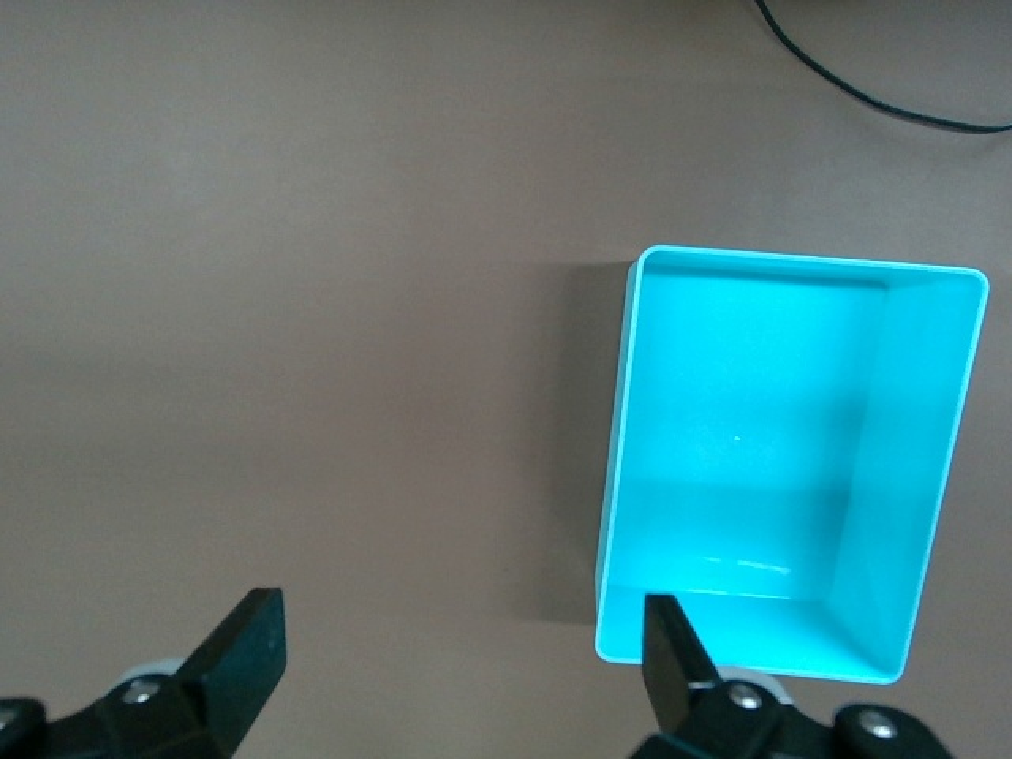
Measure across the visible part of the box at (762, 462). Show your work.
Physical span ≈ 25.1 cm
Edges: (610, 446), (947, 482)
Span in pixels = √((947 - 610)² + (482 - 446)²) = 339 px
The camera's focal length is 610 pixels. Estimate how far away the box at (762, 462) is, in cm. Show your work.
Depth = focal length · physical span / span in pixels = 610 · 25.1 / 339 = 45.2 cm
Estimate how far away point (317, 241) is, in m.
0.524
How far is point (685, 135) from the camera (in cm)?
49.9
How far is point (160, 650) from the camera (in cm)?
60.0
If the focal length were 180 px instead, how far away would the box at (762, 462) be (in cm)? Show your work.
Depth = focal length · physical span / span in pixels = 180 · 25.1 / 339 = 13.3 cm
